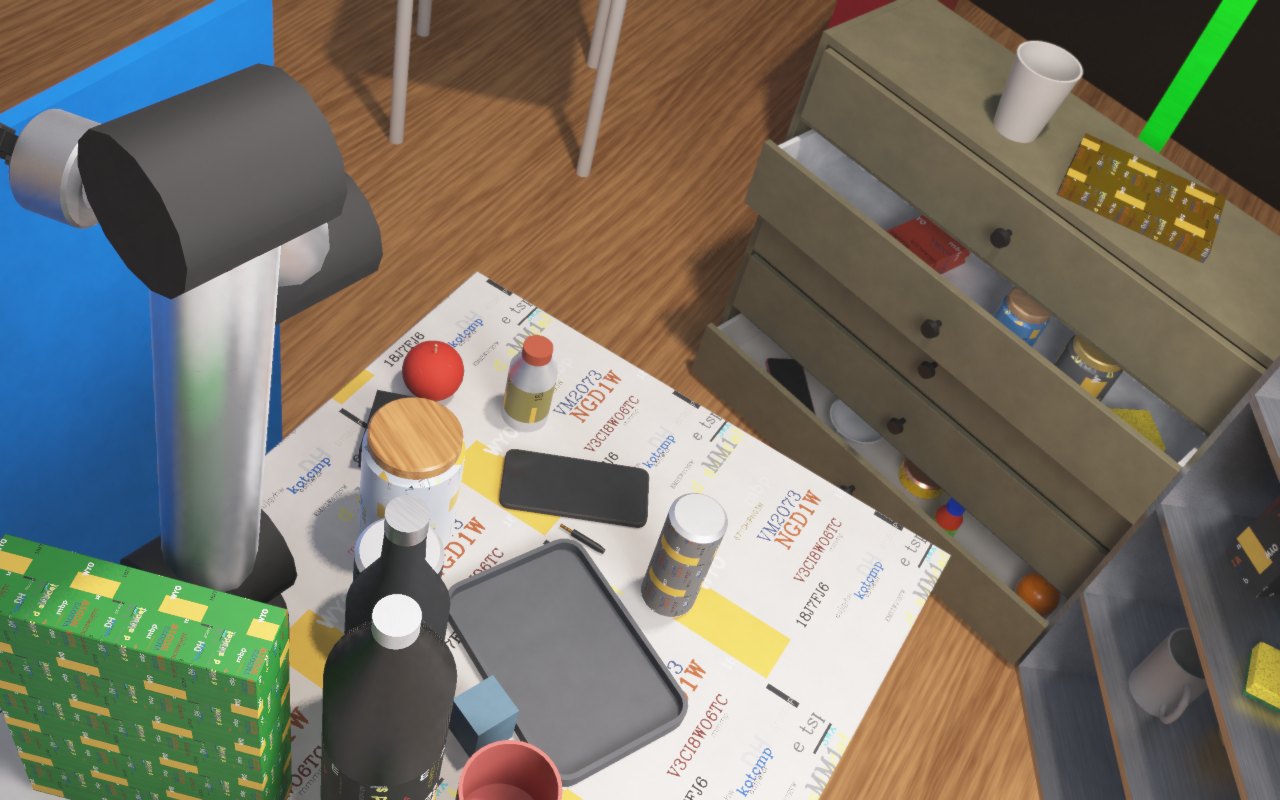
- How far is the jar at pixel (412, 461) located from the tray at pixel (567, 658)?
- About 0.23 meters.
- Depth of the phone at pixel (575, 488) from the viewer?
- About 1.25 meters.
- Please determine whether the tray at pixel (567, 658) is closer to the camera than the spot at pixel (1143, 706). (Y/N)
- Y.
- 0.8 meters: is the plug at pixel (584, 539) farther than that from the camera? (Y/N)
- Y.
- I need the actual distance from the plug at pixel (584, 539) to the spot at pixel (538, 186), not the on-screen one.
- About 1.44 meters.
